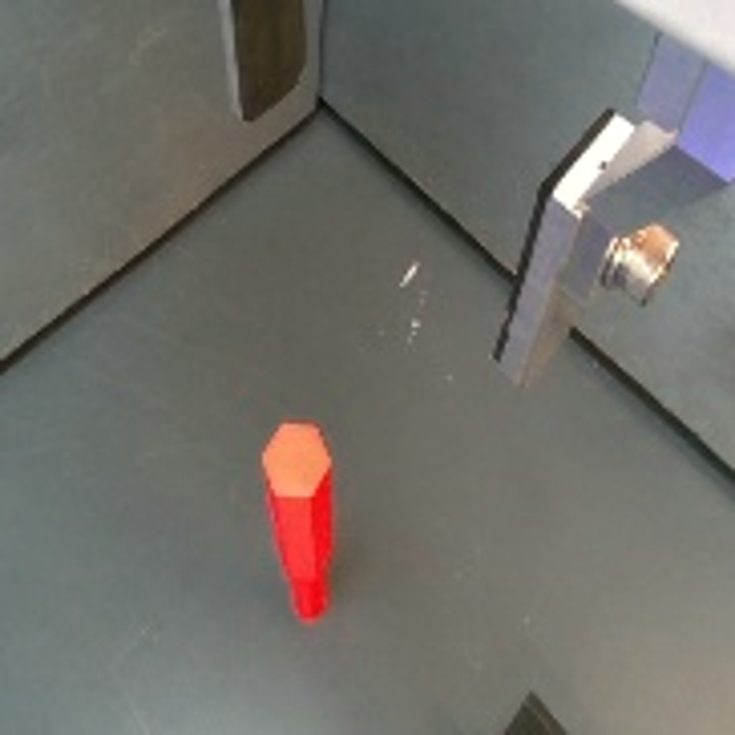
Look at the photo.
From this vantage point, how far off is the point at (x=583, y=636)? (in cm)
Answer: About 28.9 centimeters.
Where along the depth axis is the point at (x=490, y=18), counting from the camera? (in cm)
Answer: 36.4 centimeters.
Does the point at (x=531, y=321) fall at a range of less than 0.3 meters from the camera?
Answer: yes
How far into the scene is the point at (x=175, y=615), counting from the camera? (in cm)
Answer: Estimated at 28.5 centimeters.
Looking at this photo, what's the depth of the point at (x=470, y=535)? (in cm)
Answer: The point at (x=470, y=535) sits about 30.8 centimeters away.
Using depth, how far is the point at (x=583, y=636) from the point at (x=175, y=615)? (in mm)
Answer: 183 millimeters or so.
